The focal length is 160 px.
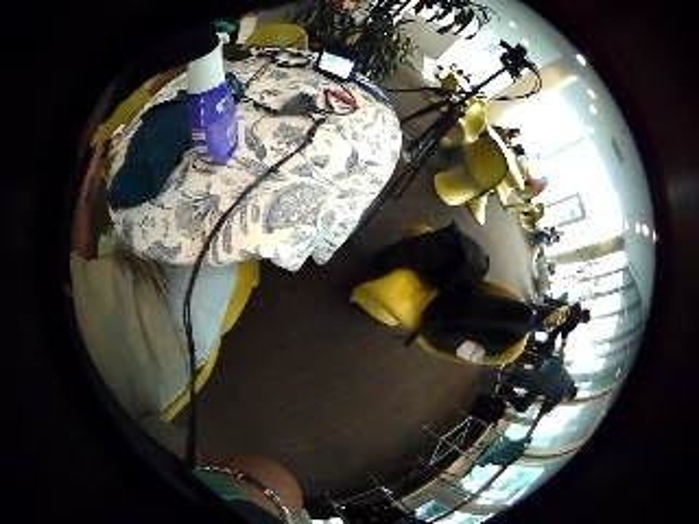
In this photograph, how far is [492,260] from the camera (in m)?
1.421

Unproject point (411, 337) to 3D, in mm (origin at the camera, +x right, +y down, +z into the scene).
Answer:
(211, 315, 549)

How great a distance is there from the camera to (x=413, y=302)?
619mm

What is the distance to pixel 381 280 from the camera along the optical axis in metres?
0.644

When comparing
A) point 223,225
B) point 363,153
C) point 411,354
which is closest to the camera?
point 223,225

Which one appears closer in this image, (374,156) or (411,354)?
(374,156)

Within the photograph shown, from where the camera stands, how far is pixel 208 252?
0.195 m

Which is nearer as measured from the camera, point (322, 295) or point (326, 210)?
point (326, 210)

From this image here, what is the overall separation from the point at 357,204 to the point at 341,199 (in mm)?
30

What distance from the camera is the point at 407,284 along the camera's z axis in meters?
0.633

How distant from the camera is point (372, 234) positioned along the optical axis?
109.4cm

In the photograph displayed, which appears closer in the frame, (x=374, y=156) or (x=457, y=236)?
(x=374, y=156)

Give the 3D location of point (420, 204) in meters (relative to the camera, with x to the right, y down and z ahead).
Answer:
(0.544, -0.400, 1.281)

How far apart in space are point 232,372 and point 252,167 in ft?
3.444

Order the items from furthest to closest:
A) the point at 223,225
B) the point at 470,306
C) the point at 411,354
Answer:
the point at 411,354 → the point at 470,306 → the point at 223,225

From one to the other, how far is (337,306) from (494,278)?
163.1 centimetres

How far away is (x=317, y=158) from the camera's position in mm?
283

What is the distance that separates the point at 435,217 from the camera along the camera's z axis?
1.302 meters

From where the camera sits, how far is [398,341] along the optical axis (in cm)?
99.0

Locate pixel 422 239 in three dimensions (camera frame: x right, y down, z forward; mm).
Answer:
(297, -58, 689)

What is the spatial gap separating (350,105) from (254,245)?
414 millimetres

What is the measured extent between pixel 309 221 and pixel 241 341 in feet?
2.931

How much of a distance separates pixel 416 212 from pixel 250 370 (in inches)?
60.87
